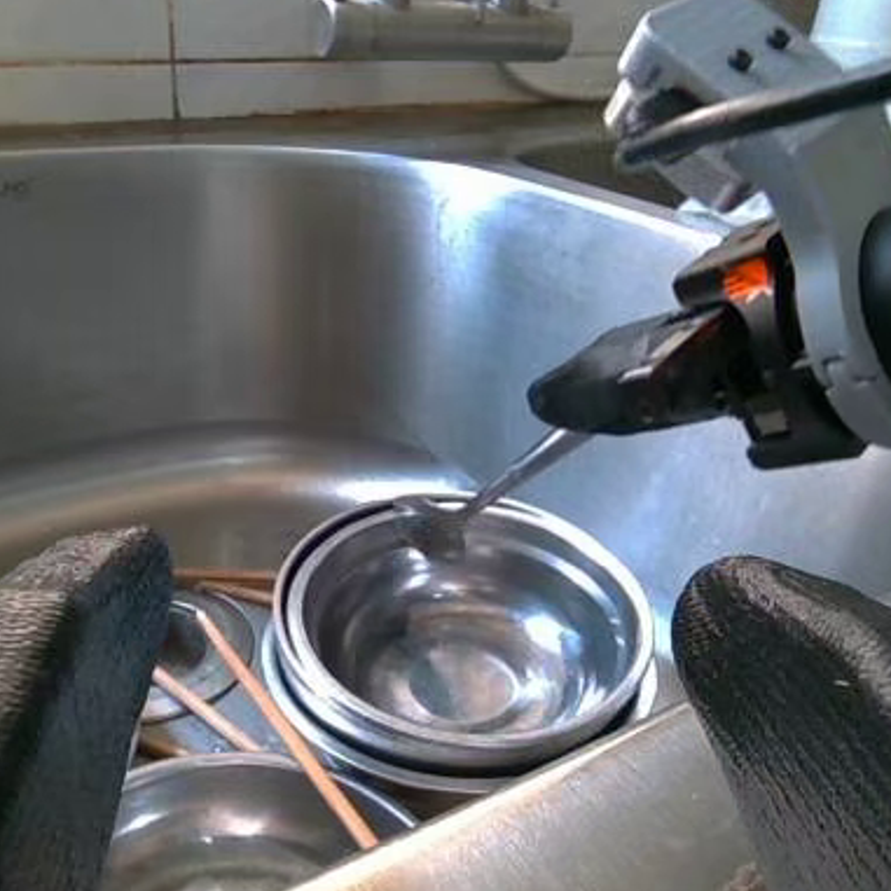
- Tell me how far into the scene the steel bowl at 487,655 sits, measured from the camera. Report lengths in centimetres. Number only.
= 40.1
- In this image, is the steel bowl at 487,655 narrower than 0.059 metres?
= no
